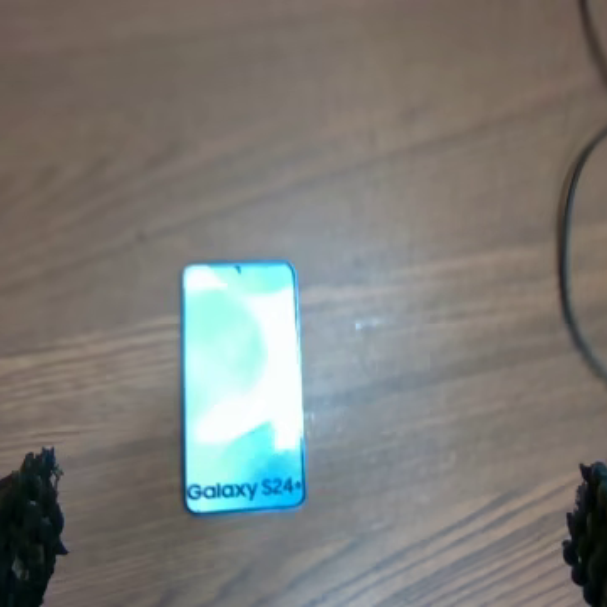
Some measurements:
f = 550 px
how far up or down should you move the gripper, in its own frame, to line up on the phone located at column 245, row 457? down: 16.6 cm
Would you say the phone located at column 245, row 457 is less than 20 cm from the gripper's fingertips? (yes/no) no
